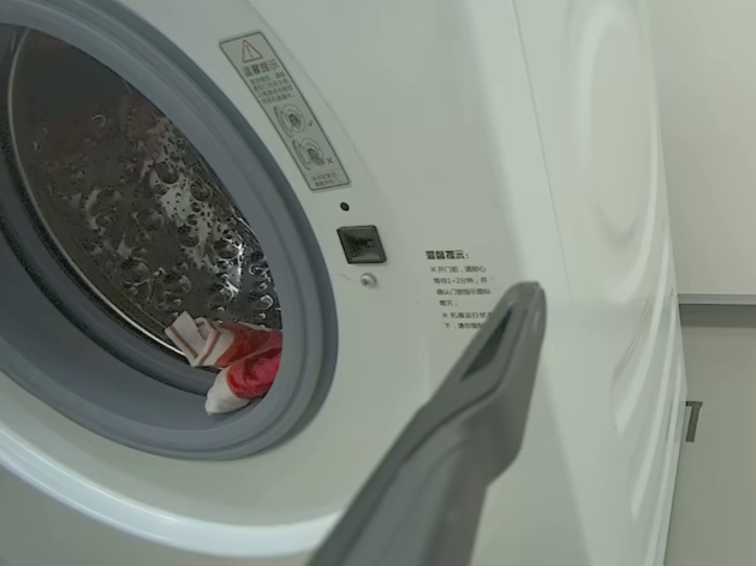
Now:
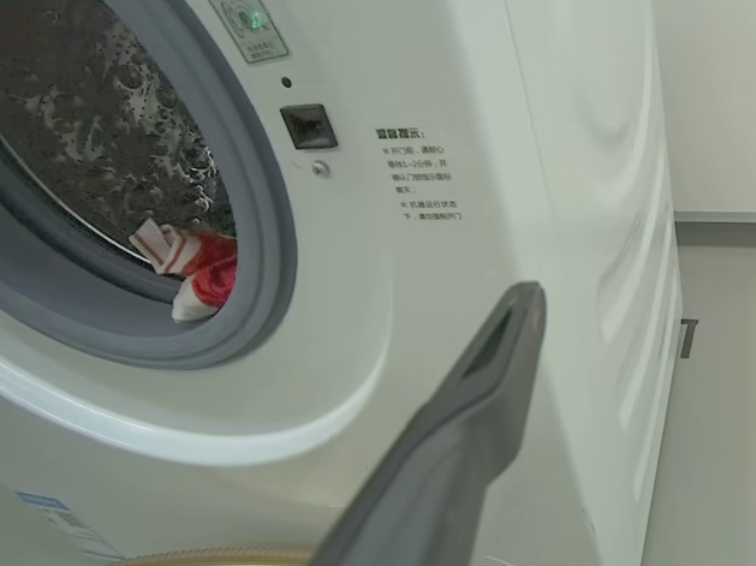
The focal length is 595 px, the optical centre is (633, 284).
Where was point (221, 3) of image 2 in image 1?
[292, 140]
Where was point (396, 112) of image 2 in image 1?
[442, 232]
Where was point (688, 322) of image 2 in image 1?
[692, 404]
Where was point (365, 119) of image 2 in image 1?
[415, 240]
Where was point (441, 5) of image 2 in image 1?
[491, 150]
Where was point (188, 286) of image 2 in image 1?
[222, 379]
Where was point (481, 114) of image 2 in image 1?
[520, 238]
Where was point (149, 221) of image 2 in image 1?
[184, 314]
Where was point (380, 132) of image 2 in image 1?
[429, 253]
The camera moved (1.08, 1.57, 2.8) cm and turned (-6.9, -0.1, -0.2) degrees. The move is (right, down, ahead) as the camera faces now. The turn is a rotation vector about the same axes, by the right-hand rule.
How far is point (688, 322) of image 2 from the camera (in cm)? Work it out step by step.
In image 1: (692, 404)
Lens distortion: small
Without the rotation = (692, 404) rotated by (6.9, 0.1, 0.2) degrees = (692, 331)
Parallax in y = 331 - 322 = 9 px, too small to triangulate
Depth by eye: about 87.8 cm
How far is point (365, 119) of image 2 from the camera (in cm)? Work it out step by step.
In image 1: (415, 240)
Lens distortion: small
Without the rotation = (415, 240) rotated by (6.9, 0.1, 0.2) degrees = (413, 166)
Parallax in x = 413 - 365 = 48 px
Pixels from centre = 413 - 633 = -220 px
Depth = (focal length * move right - pixels from centre * move ahead) / parallax = (595 * 1.08 - (-220) * 2.8) / 48 = (642.6 - (-616)) / 48 = 1258.6 / 48 = 26.2 cm
